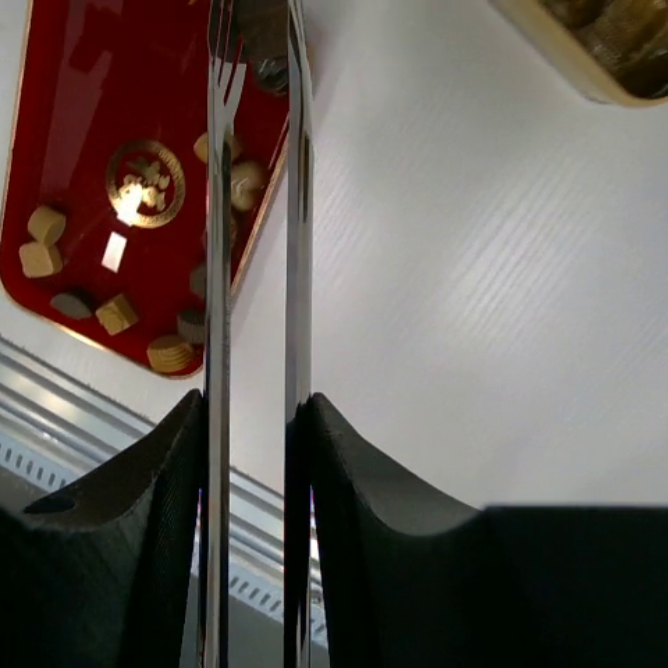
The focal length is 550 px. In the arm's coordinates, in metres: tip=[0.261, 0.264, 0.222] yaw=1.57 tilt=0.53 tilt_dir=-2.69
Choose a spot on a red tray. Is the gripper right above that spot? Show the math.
Red tray: at (114, 68)
Going straight down, the gripper lands at: (346, 236)
Gap right in the image ≈ -0.143 m
Gap up in the image ≈ 0.095 m
Image right, in the arm's axes = (cos(yaw), sin(yaw)) = (cos(1.57), sin(1.57)) = (0.001, 1.000)
Image up, in the arm's axes = (-sin(yaw), cos(yaw)) = (-1.000, 0.001)
Move = gap right × image right + gap up × image up = -0.143 × (0.001, 1.000) + 0.095 × (-1.000, 0.001) = (-0.095, -0.143) m
New position = tip + move = (0.261, 0.264) + (-0.095, -0.143) = (0.166, 0.121) m
Length of the move = √((-0.095)² + (-0.143)²) = 0.172 m
Lined up (within 0.02 m)? 0.172 ≥ 0.02, so no
